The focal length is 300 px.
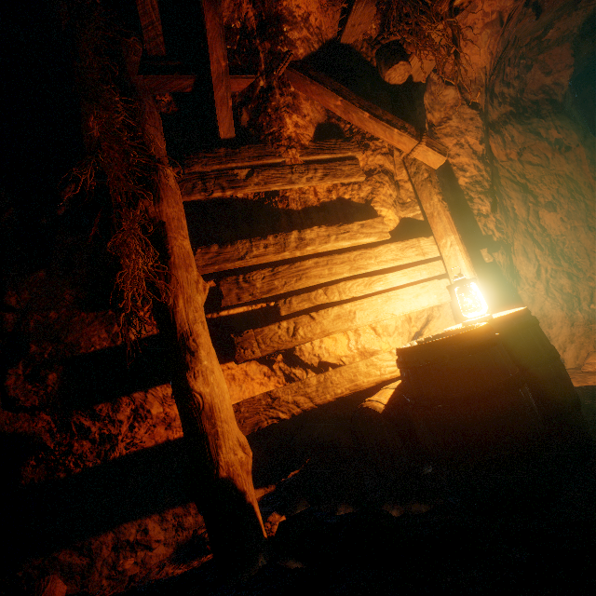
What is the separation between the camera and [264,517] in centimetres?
246

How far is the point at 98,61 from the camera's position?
219cm

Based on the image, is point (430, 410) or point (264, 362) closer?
point (430, 410)

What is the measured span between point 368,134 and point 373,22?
102 cm

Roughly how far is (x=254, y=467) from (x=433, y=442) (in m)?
1.77

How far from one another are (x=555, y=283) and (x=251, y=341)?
14.3 feet

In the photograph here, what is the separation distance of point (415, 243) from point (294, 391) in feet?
6.53

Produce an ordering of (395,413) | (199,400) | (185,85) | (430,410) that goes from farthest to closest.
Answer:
(185,85)
(395,413)
(199,400)
(430,410)

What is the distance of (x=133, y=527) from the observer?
229 cm

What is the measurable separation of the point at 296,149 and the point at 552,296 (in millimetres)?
4001

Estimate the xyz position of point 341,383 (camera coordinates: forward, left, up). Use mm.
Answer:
(2553, -371, -730)

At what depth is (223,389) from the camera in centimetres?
212

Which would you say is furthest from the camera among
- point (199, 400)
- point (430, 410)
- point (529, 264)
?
point (529, 264)

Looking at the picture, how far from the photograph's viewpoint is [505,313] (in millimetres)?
2463

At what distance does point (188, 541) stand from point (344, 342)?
7.06 feet

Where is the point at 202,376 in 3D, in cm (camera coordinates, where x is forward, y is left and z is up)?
(197, 63, -52)

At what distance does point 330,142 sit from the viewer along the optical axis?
321cm

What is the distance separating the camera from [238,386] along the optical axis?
2887 mm

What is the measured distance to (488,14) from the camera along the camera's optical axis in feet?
10.8

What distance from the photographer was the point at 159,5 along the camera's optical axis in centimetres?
254

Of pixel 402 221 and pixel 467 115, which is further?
pixel 467 115

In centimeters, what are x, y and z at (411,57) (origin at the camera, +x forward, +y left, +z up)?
(299, -114, 242)

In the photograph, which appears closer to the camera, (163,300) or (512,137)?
(163,300)
